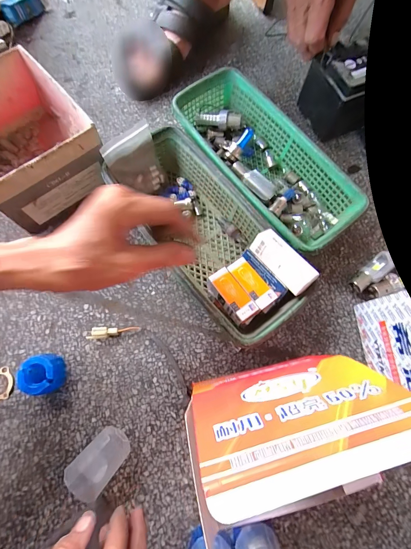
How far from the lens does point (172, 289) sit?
1.247 ft

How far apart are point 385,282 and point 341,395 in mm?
248

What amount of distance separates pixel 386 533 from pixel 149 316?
372 mm

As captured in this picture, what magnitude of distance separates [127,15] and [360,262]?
26.75 inches

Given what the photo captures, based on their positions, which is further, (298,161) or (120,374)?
(298,161)

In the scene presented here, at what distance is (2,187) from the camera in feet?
0.982

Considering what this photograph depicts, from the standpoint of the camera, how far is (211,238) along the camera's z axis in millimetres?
398

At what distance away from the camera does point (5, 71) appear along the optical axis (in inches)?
14.51

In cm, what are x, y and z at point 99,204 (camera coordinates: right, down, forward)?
(-7.5, -5.0, 19.7)

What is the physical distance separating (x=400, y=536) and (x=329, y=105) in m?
0.561

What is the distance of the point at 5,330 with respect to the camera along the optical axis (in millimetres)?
358

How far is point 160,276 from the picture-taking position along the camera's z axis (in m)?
0.383

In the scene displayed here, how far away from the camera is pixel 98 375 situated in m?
0.346

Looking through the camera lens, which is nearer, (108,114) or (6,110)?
(6,110)

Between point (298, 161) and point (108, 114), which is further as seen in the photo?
point (108, 114)

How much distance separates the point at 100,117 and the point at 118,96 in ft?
0.174

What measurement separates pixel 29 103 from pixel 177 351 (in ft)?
1.379

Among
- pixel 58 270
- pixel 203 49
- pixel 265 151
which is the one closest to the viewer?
pixel 58 270

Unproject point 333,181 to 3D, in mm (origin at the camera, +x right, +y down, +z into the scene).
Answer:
(180, -131, 389)

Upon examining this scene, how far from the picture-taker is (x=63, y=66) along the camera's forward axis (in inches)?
19.83

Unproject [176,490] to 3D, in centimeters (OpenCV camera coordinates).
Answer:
(-3.3, 24.6, 31.6)

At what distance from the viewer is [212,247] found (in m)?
0.393

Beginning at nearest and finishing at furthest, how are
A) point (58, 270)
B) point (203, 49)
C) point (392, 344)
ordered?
1. point (58, 270)
2. point (392, 344)
3. point (203, 49)
